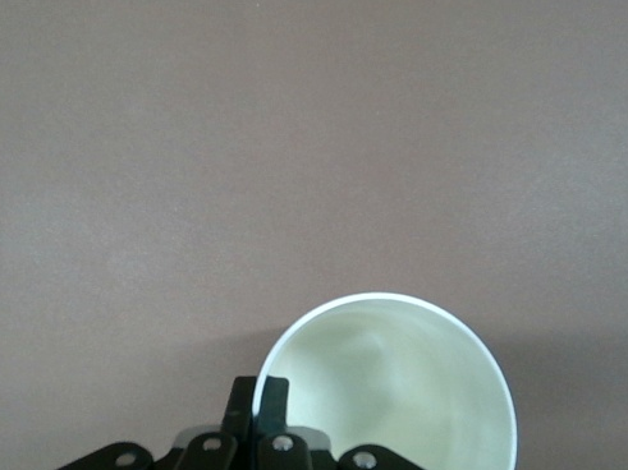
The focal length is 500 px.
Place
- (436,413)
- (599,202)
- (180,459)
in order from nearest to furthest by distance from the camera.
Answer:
(180,459) < (436,413) < (599,202)

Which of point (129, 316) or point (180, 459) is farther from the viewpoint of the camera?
point (129, 316)

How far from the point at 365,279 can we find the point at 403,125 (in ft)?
0.251

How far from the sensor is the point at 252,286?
230mm

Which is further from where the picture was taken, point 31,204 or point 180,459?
point 31,204

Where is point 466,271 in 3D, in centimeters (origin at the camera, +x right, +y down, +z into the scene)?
(7.0, 1.7, 23.4)

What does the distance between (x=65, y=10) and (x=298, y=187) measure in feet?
0.496

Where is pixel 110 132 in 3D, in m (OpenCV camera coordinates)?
(-0.100, -0.051, 0.239)

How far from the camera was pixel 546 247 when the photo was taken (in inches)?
9.29

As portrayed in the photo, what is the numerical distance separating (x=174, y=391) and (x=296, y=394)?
5.6 centimetres

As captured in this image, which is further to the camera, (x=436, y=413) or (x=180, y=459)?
(x=436, y=413)

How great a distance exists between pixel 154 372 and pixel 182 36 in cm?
16.5

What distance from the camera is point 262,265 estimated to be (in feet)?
0.760

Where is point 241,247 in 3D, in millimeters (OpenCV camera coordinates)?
(-35, 6, 233)

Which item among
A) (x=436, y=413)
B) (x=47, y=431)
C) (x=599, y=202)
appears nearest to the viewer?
(x=436, y=413)

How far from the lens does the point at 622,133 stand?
244 mm

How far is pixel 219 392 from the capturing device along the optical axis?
22.3 centimetres

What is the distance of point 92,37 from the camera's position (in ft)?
0.804

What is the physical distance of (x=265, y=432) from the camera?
127 millimetres

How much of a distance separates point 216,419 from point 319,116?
150 mm

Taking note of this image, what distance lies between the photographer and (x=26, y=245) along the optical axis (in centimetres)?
23.0

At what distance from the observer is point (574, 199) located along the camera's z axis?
0.239m

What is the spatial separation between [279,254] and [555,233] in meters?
0.130
